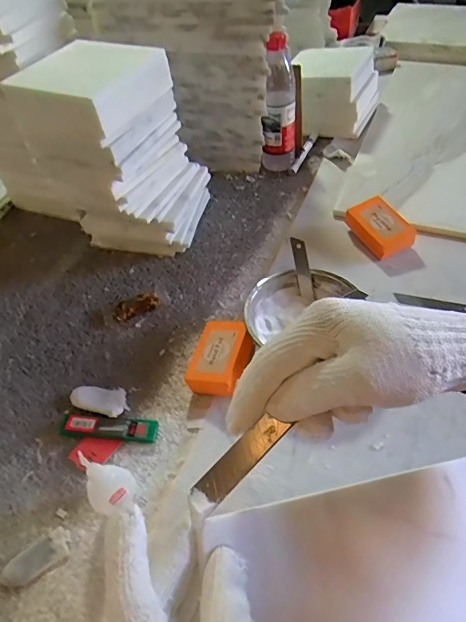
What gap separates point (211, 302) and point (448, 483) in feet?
1.225

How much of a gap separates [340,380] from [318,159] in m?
0.726

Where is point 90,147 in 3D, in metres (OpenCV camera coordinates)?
(-0.181, -0.209, 0.548)

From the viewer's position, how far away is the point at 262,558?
25.7cm

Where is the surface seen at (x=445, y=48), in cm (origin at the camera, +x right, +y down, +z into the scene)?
(54.8, -67.5, 110.7)

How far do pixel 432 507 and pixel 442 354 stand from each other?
19.6cm

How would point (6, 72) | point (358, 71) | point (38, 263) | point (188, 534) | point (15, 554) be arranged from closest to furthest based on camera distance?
point (188, 534) < point (15, 554) < point (6, 72) < point (38, 263) < point (358, 71)

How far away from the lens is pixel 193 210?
2.360ft

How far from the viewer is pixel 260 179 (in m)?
0.836

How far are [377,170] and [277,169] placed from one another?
0.612 feet

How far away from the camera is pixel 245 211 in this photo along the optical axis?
2.516 ft

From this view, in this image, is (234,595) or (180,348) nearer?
(234,595)

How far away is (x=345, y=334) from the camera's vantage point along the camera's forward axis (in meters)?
0.235

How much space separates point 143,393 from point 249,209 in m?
0.395

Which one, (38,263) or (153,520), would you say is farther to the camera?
(38,263)

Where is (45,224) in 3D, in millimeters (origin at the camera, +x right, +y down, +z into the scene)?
(-345, -159, 793)

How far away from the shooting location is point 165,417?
512mm

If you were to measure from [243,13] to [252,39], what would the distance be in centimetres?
3.8

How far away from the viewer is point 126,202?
0.605 meters

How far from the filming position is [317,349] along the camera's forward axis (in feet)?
0.796

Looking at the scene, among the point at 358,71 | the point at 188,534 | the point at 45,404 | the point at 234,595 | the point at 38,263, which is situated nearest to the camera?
the point at 234,595

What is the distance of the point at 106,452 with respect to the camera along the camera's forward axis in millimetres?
489
